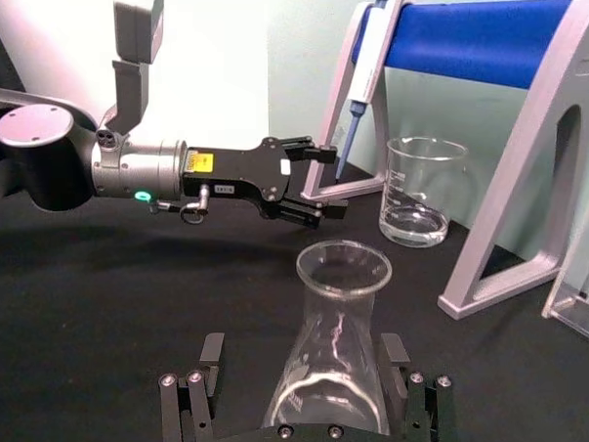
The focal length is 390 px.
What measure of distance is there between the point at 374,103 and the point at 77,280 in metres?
0.452

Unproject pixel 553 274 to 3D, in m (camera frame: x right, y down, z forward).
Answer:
(0.278, 0.057, 0.416)

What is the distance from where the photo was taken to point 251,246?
1.550ft

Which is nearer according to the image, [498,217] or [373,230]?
[498,217]

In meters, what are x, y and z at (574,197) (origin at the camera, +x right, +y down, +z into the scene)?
(0.270, -0.023, 0.375)

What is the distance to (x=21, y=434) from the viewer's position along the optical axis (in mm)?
252

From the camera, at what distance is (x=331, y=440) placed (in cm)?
9.6

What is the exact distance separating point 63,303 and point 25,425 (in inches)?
5.41

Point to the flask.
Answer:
(331, 355)

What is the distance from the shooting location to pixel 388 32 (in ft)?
1.439

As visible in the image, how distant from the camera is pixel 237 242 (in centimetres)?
48.2

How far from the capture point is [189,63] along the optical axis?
0.956 metres

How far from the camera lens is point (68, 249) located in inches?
18.24

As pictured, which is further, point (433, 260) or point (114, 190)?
point (433, 260)

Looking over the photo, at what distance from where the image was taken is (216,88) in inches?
39.79

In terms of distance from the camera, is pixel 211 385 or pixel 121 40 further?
pixel 121 40

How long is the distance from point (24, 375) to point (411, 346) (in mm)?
317

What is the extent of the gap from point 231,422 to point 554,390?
9.67 inches
